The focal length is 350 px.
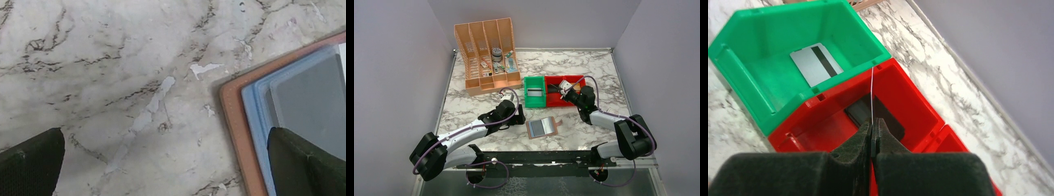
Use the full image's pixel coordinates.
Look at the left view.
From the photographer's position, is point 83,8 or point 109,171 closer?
point 83,8

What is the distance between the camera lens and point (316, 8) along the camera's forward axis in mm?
221

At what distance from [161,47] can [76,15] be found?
0.05m

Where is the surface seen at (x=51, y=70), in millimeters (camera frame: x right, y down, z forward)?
(-59, -14, 174)

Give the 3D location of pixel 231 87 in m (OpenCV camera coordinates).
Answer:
(0.034, -0.006, 0.202)

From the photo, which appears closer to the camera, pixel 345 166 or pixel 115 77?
pixel 345 166

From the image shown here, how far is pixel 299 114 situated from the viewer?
0.710 ft

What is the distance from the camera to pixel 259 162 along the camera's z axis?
0.22m

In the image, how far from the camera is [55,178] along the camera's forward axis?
141mm

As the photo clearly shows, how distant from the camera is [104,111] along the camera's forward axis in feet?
0.61

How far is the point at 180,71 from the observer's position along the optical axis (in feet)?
0.65

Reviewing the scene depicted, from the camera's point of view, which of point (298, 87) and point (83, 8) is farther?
point (298, 87)

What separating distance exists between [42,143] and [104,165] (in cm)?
7.0

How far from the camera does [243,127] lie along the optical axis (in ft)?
0.69

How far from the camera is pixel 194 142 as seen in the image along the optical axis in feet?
0.68

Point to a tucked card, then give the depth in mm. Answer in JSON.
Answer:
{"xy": [315, 105], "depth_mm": 220}

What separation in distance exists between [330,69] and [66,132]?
6.38 inches

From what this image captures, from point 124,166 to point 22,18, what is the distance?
0.302 ft
